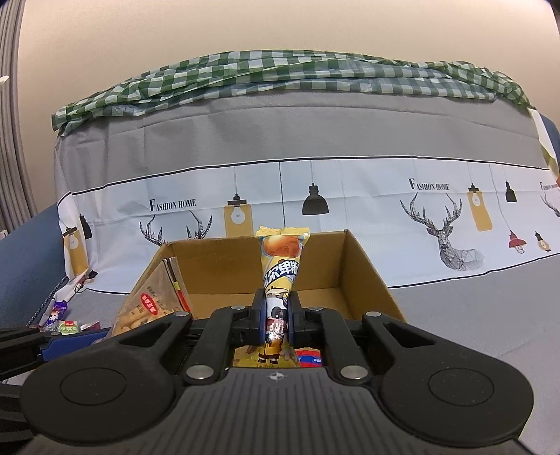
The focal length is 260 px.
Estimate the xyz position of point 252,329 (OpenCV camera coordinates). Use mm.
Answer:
(-10, 36, 95)

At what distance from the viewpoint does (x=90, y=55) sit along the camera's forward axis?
562mm

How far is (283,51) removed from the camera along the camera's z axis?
0.62 m

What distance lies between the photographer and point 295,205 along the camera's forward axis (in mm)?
560

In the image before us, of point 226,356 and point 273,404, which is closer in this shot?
point 273,404

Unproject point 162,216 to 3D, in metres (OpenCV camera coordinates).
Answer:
(-0.269, -0.043, 0.568)

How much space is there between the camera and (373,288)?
28.1cm

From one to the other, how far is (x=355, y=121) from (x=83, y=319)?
0.72 m

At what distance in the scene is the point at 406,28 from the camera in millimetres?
579

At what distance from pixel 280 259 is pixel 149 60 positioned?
0.82 m

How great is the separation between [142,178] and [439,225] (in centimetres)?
70.9

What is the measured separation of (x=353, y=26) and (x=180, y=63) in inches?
21.27

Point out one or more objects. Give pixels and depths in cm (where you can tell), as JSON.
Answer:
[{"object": "biscuit bag", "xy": [151, 301]}, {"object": "slim yellow snack packet", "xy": [282, 266], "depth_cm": 14.7}, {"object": "printed deer cover", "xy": [438, 224], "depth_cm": 53.1}]

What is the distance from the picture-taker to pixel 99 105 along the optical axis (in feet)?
1.53

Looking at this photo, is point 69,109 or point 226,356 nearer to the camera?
point 226,356

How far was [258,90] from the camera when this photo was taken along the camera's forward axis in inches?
20.60

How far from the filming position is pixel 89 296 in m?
0.44

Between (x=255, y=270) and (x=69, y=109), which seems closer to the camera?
(x=255, y=270)
